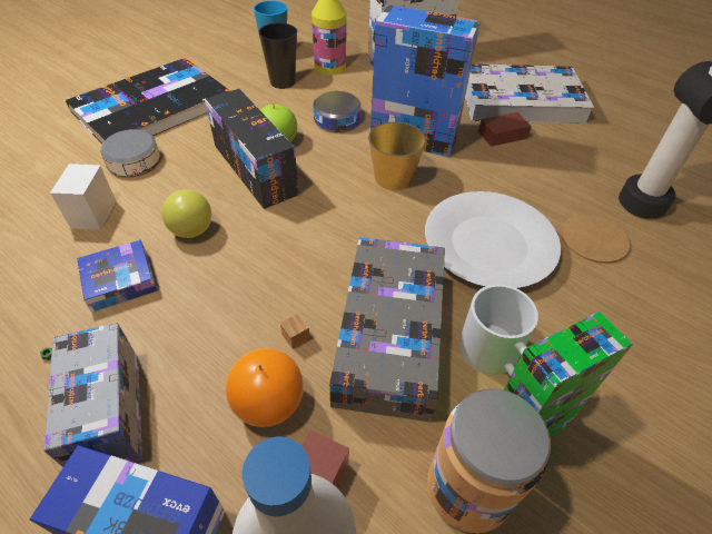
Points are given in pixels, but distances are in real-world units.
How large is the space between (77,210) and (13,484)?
0.36 m

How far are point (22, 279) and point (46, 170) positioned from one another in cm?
23.2

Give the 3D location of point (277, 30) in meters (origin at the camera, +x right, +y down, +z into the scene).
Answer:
(-0.148, -0.445, 0.964)

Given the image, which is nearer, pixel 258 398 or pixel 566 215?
pixel 258 398

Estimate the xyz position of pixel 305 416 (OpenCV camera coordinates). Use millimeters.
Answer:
(-55, 164, 560)

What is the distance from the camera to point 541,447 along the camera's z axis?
0.40 meters

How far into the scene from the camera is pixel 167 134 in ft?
2.93

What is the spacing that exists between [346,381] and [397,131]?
43.8 cm

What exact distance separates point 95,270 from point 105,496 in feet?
1.03

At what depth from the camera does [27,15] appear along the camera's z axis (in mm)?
1179

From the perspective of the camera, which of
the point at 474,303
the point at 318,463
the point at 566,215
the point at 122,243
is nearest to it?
the point at 318,463

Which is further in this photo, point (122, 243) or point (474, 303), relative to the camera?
point (122, 243)

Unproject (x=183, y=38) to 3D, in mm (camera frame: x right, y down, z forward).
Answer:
(-379, -501, 1122)

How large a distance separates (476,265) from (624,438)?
0.27m

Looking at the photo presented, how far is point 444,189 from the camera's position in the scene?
81.1 cm

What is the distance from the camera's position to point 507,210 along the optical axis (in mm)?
766

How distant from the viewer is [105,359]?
51.7 cm

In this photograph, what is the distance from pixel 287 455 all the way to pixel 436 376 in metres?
0.32

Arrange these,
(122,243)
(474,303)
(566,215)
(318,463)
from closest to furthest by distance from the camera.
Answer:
(318,463)
(474,303)
(122,243)
(566,215)

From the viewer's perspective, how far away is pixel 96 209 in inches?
28.39

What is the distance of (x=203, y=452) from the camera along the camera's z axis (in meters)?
0.53

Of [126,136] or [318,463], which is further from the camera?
[126,136]

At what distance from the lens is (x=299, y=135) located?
2.946 feet
